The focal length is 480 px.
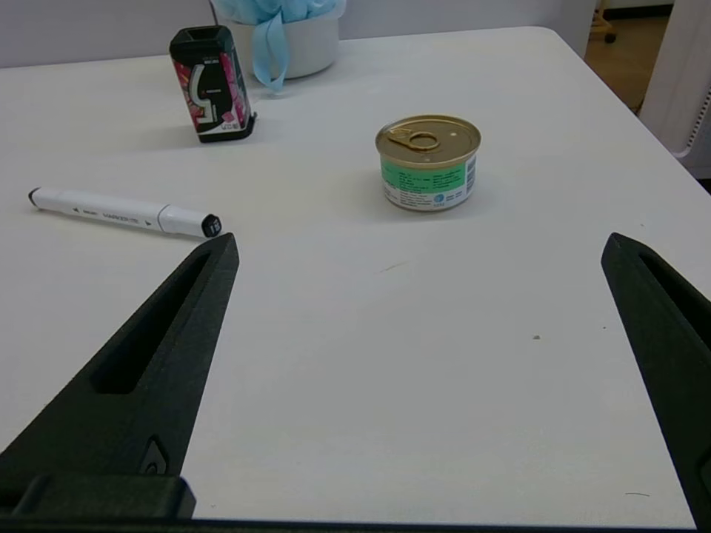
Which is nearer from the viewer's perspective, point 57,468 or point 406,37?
point 57,468

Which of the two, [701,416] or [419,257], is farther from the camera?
[419,257]

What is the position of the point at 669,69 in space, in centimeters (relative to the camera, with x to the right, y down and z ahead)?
(99.2, -62.4, 147.7)

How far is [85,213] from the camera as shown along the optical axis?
337 millimetres

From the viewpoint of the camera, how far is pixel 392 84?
1.617ft

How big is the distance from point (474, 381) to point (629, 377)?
0.237ft

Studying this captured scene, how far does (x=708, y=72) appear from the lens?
1.322m

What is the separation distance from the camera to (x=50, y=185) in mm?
388

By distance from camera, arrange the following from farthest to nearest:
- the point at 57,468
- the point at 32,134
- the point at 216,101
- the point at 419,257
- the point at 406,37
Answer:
1. the point at 406,37
2. the point at 32,134
3. the point at 216,101
4. the point at 419,257
5. the point at 57,468

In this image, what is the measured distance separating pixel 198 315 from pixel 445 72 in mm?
479

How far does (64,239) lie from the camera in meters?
0.332

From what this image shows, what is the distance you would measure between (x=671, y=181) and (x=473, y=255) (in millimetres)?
165

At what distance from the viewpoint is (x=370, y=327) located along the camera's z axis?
255mm

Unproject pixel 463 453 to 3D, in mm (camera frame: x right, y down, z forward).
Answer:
(45, 79, 199)

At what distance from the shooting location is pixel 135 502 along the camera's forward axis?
0.201ft

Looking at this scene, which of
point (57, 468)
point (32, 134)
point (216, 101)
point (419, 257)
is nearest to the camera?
point (57, 468)

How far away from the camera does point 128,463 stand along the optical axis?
7.2 cm

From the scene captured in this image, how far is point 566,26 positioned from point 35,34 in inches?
25.72

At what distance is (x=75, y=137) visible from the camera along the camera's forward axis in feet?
1.481

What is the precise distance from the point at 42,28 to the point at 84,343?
0.513 m

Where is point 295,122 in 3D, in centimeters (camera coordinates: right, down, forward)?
(-5.3, -13.0, 44.2)

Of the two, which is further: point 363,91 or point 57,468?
point 363,91

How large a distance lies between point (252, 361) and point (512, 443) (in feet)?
0.423
